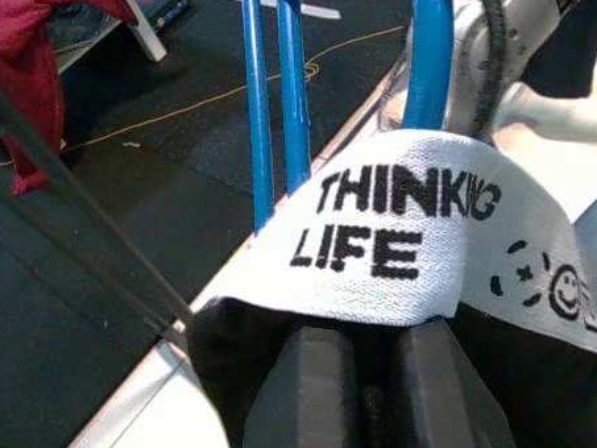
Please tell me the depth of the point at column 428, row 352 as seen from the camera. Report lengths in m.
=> 0.072 m or so.
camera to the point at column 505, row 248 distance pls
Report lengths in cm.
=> Estimated at 9.7 cm.
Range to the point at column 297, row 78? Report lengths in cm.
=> The depth is 17.4 cm.
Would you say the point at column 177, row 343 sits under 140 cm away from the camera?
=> yes
